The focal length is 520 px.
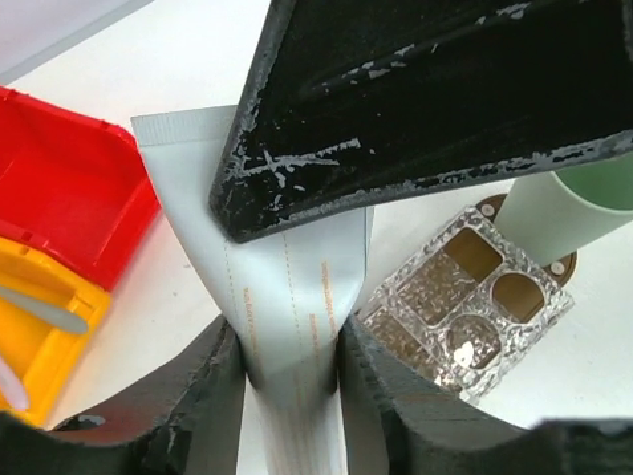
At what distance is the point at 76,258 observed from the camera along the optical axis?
39.6cm

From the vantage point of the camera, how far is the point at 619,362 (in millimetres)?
442

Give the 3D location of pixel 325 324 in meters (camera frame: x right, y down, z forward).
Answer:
(0.002, 0.021, 0.127)

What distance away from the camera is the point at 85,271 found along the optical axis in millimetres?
399

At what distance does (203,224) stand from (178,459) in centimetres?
5.6

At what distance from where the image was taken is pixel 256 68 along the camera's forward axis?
94mm

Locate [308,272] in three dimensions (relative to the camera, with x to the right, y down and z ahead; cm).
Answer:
(-0.2, 0.8, 12.3)

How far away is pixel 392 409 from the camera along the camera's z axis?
0.080 metres

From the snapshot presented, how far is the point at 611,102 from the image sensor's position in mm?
76

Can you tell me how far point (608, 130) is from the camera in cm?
7.8

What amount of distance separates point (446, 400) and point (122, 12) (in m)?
0.637

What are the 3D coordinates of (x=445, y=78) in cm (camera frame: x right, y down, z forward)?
(2.0, -2.5, 8.5)

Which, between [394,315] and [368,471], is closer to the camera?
[368,471]

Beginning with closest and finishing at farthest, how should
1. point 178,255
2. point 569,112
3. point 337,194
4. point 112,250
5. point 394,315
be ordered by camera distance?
point 569,112
point 337,194
point 394,315
point 112,250
point 178,255

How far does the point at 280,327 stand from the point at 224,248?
0.024 meters

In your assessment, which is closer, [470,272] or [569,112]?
[569,112]

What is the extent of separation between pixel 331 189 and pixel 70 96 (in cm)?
52.6

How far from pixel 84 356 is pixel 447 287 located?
299 millimetres

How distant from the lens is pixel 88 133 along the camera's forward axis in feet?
1.424

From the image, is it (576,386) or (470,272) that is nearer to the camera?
(470,272)

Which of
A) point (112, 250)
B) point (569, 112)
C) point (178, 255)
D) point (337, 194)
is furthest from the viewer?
point (178, 255)

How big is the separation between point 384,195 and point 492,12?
0.035 metres

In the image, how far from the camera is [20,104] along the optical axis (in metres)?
0.432
